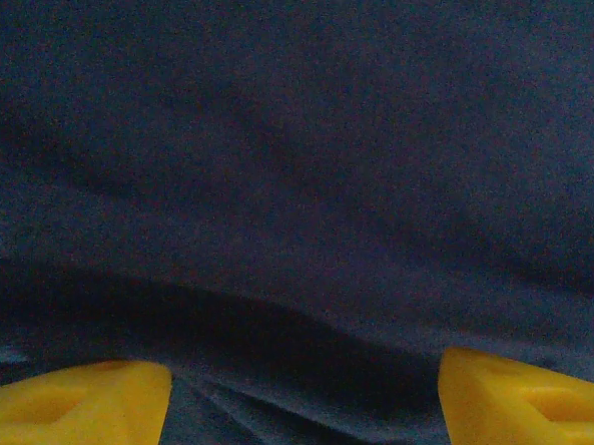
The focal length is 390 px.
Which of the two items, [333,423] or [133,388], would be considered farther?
[333,423]

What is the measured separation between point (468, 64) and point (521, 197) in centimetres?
3.5

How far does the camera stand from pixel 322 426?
10.7cm

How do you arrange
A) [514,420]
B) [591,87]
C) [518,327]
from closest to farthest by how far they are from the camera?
[514,420] < [591,87] < [518,327]

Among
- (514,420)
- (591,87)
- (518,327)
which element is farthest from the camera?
(518,327)

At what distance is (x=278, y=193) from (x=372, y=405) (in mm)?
66

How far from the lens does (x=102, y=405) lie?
65mm

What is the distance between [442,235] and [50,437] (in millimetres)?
86

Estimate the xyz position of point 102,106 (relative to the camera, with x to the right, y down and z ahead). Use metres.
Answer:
(-0.037, -0.022, 0.075)

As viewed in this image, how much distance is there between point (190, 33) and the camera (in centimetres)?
7.4

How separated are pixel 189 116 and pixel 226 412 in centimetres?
7.4

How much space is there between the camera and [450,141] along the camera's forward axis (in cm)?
8.9

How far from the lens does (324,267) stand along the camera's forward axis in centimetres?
9.1

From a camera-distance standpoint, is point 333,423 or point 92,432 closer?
point 92,432

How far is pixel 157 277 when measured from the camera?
0.277ft

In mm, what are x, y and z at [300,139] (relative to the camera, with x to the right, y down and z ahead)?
(1, -17, 83)

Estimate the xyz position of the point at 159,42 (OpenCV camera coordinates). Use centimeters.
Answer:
(-2.6, -3.4, 7.3)

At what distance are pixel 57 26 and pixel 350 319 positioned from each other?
3.39 inches

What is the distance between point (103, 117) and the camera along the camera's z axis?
76 millimetres

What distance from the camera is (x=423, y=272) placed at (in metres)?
0.10

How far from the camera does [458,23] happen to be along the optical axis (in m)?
0.08

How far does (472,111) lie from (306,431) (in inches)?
3.61

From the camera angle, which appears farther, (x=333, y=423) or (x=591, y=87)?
(x=333, y=423)
